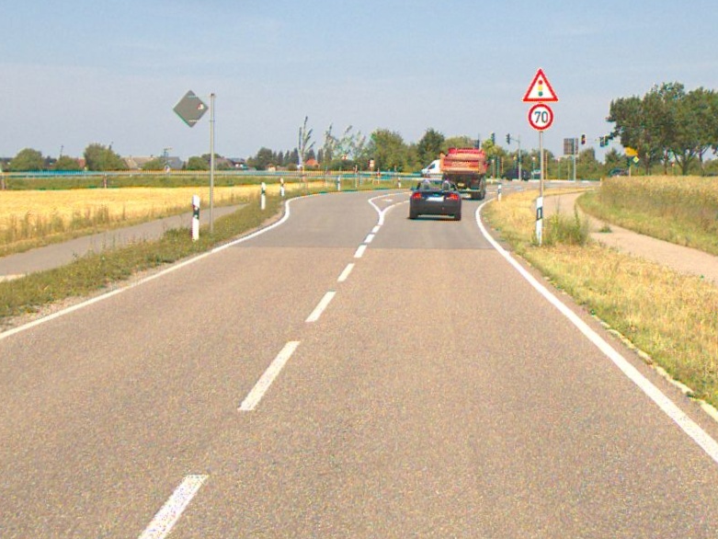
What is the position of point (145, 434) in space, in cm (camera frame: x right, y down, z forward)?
(-125, 92, 891)

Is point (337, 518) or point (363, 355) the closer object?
point (337, 518)

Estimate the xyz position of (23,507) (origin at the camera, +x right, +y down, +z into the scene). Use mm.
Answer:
(-1536, 1034, 7024)

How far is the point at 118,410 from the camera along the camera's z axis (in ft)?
31.8

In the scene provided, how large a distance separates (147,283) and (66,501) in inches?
534

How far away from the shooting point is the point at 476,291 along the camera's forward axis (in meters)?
19.2

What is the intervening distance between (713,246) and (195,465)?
3039cm

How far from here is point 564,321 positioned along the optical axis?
607 inches

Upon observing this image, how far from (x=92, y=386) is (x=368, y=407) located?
227 centimetres

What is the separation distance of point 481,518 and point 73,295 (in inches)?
516

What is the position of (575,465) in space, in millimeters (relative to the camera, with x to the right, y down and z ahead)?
(1156, 996, 7912)

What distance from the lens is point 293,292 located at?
1914 centimetres

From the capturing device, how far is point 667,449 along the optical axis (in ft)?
27.2

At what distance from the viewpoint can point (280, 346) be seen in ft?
43.2

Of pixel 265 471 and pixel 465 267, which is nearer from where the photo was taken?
pixel 265 471

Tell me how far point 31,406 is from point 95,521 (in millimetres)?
3411

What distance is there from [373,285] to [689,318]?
520 cm

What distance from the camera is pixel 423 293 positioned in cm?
1875

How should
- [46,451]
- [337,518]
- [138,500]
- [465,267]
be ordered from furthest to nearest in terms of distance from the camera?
[465,267], [46,451], [138,500], [337,518]

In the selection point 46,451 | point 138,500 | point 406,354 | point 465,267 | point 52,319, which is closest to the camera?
point 138,500

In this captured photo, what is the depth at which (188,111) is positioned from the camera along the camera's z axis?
34.4 m

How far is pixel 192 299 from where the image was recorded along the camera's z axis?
717 inches

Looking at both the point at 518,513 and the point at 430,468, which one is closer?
the point at 518,513
